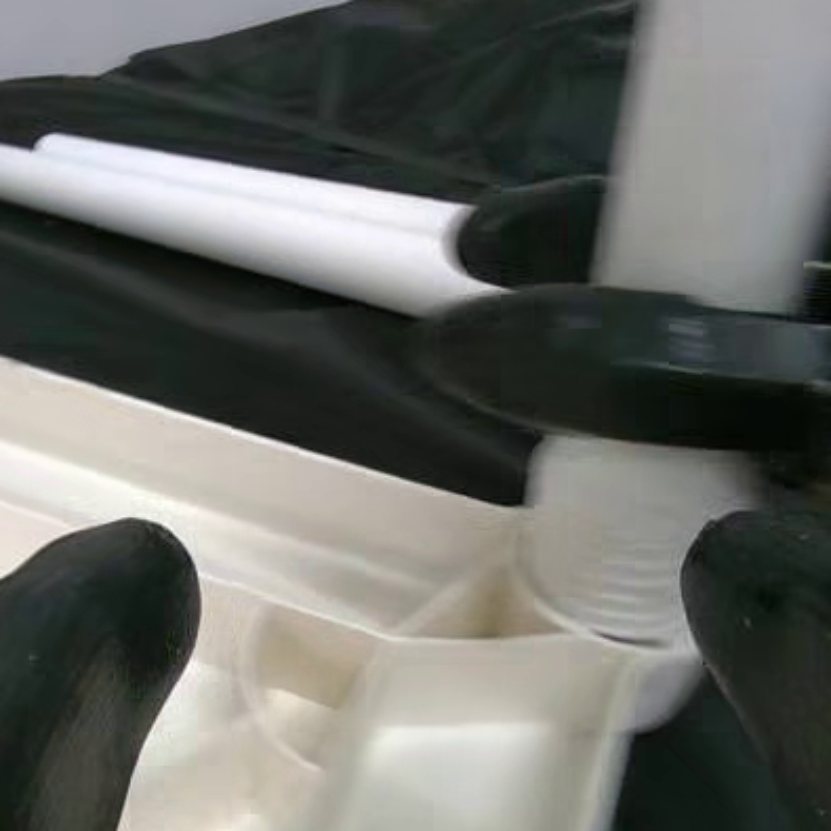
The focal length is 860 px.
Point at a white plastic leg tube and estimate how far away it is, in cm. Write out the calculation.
Pixel: (354, 264)
Endpoints: (217, 260), (233, 194)
Span in the image = √((233 - 217)² + (260 - 194)²) = 68 px
Real span ≈ 3.7 cm
Distance = focal length · real span / span in the image = 860 · 3.7 / 68 = 46.8 cm
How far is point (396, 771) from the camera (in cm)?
22.5
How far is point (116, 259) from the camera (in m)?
0.511
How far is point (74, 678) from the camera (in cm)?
6.8
